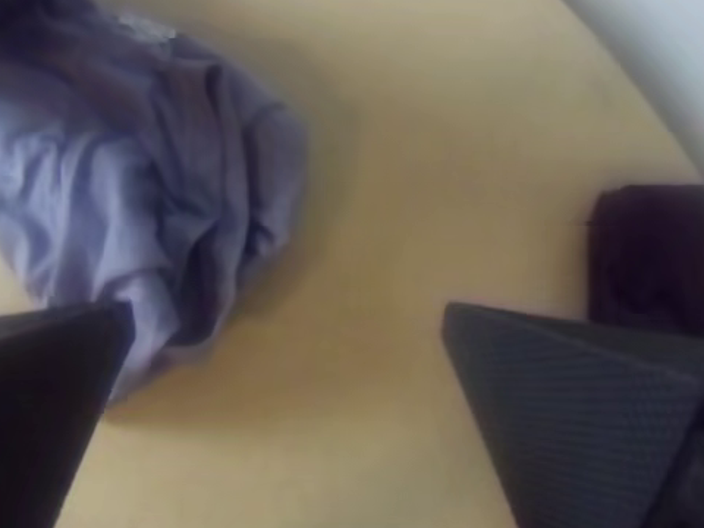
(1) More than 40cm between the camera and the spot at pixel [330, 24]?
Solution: no
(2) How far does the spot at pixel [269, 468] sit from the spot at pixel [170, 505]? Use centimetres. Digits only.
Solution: 6.3
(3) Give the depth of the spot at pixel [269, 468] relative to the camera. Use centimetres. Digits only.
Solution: 27.4
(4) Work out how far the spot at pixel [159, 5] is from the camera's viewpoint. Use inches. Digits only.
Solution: 11.3
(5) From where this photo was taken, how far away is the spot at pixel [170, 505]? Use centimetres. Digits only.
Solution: 25.9
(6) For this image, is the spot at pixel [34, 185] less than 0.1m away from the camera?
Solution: no
